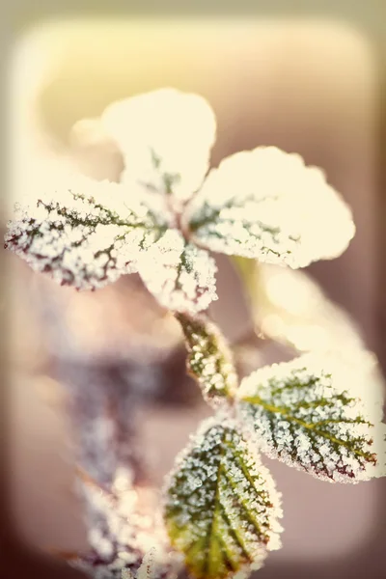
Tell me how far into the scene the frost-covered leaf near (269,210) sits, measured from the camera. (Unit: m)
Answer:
approx. 0.187 m
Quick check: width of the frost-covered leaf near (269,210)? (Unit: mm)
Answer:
approx. 25 mm
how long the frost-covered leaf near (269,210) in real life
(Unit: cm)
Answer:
approx. 3.6 cm
